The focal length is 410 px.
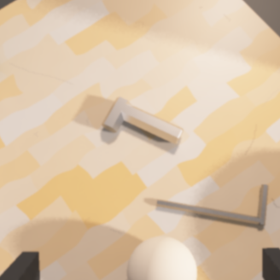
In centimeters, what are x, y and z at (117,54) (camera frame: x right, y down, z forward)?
(-1.3, -5.0, 24.0)

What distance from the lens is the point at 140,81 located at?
23.4cm

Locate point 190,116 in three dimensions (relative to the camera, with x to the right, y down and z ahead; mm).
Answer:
(28, -13, 226)

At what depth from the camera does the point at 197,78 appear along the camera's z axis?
0.23 m

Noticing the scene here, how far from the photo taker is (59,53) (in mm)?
242

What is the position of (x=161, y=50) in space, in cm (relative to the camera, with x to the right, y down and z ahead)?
(1.3, -5.2, 24.0)

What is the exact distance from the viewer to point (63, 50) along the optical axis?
242 mm

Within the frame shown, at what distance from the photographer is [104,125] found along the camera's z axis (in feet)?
0.72

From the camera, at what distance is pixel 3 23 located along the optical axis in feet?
0.82

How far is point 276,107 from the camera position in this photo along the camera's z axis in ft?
0.74

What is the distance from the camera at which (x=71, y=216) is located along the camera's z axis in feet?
0.69

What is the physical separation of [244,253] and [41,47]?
162 mm

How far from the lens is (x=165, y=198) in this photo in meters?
0.21

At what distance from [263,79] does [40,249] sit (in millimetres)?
151
